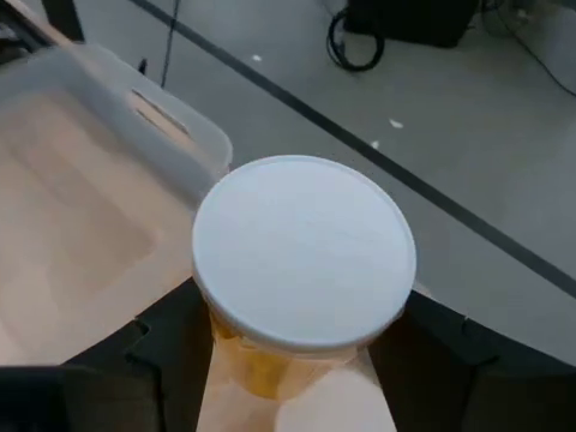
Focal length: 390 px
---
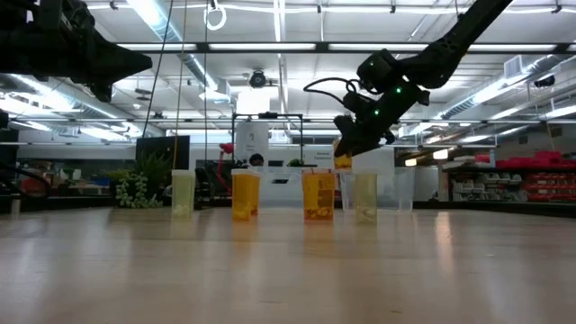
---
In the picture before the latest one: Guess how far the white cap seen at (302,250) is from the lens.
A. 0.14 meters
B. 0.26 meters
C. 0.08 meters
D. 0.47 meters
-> C
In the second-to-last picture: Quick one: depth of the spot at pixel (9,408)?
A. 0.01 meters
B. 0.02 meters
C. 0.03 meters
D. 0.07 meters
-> C
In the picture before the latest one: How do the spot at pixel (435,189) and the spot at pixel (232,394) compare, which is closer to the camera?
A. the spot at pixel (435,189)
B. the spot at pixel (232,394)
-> B
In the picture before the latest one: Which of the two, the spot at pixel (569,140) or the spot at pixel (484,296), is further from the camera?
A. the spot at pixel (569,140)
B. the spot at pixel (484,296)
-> A
